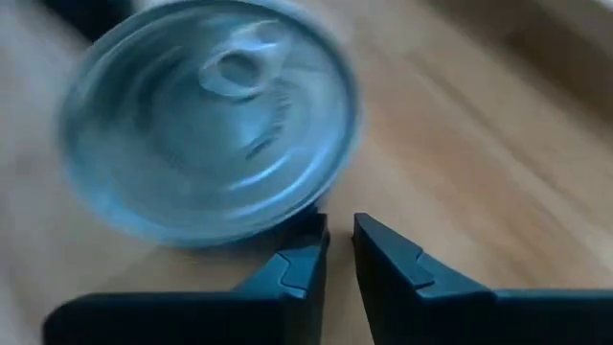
What's the sideways correction so the jaws line up with the tin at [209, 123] in cm? A rough figure will do.
Answer:
5 to the left
What is the forward (approach-axis) distance from the jaw tips to the tin in cm? A rough figure will do.
Answer:
1
